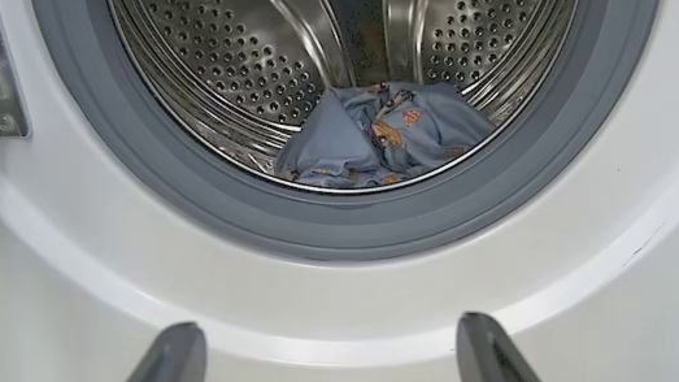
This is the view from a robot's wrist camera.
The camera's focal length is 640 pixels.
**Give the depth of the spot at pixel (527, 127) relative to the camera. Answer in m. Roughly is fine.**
0.38

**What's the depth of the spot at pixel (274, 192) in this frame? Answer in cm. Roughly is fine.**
42

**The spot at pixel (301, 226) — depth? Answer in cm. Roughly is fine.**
40

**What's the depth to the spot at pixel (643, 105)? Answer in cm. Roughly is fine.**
36

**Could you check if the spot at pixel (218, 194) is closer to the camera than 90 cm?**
Yep.

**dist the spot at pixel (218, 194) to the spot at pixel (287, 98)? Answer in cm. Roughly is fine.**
25

